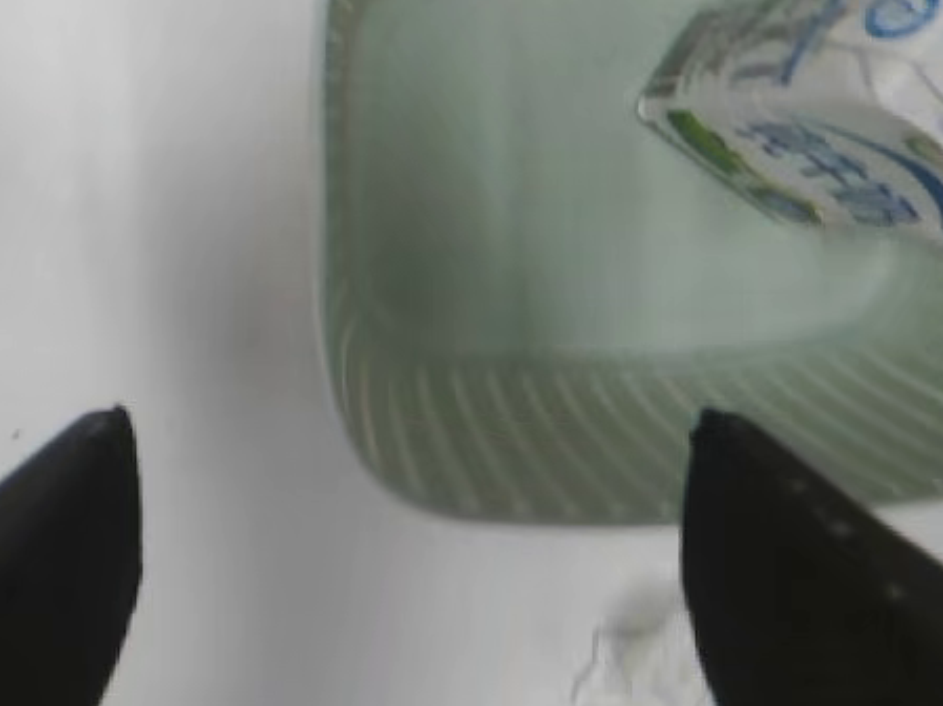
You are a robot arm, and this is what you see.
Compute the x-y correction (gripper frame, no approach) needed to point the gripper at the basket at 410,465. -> right: 0.3 cm, down: 8.6 cm
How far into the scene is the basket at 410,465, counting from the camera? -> about 26.9 cm
